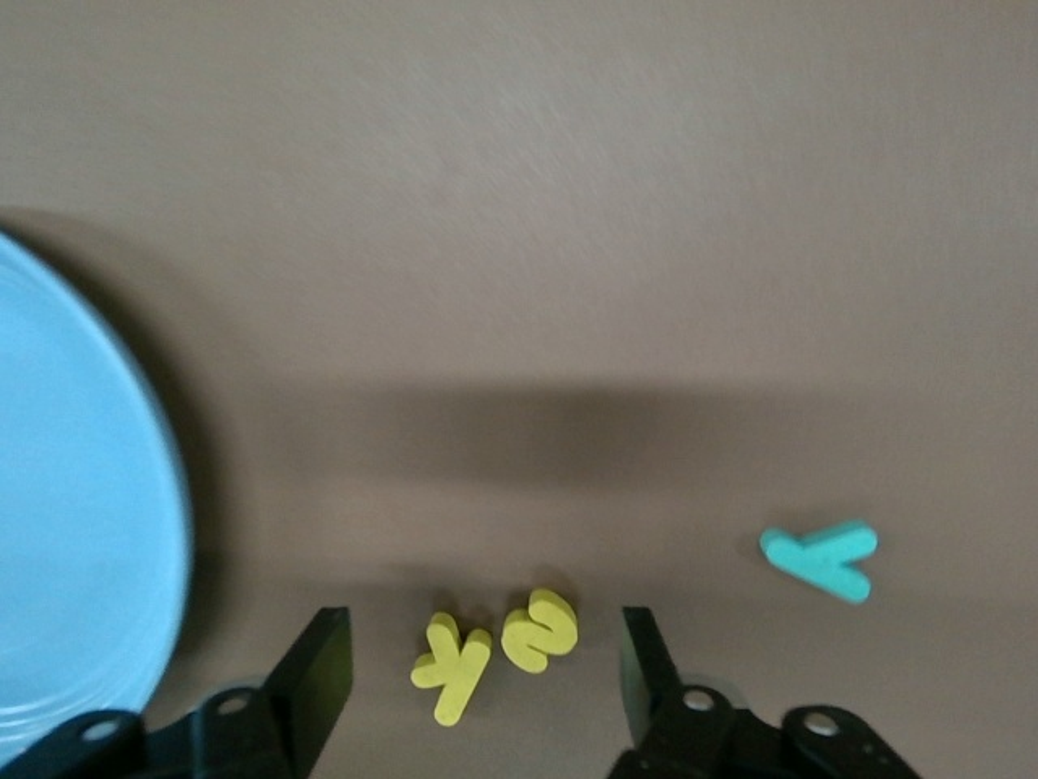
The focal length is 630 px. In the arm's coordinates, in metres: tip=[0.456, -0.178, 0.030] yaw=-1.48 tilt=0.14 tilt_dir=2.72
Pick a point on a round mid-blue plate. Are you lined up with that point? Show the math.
Round mid-blue plate: at (94, 515)
Where the gripper would land: (499, 565)
Error right in the picture: about -0.130 m
Error up in the picture: about 0.020 m
Picture right, in the arm's axes = (cos(yaw), sin(yaw)) = (cos(-1.48), sin(-1.48)) = (0.091, -0.996)
Picture up, in the arm's axes = (-sin(yaw), cos(yaw)) = (0.996, 0.091)
Move = error right * picture right + error up * picture up = -0.130 * (0.091, -0.996) + 0.020 * (0.996, 0.091) = (0.008, 0.131) m
New position = tip + move = (0.456, -0.178) + (0.008, 0.131) = (0.464, -0.047) m
Distance to move = sqrt(0.008^2 + 0.131^2) = 0.131 m
Lined up (within 0.02 m)? 0.131 >= 0.02, so no
